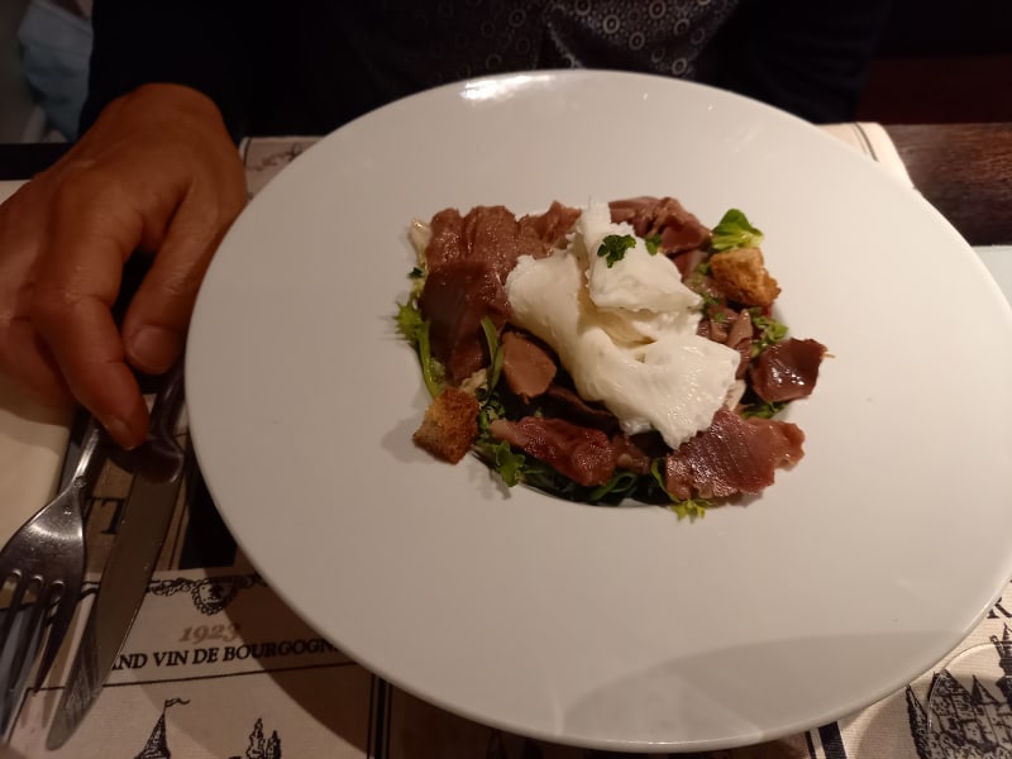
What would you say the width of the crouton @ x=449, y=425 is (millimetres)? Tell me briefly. Probably around 23 mm.
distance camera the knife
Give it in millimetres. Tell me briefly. Maybe 283 mm.
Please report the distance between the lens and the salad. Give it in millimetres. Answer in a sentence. I'd say 303 mm.
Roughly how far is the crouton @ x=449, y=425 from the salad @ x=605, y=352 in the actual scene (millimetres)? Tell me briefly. 62 mm
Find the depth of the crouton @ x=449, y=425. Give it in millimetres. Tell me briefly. About 282 mm.
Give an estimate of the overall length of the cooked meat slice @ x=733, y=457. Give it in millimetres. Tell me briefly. Maybe 49 mm.
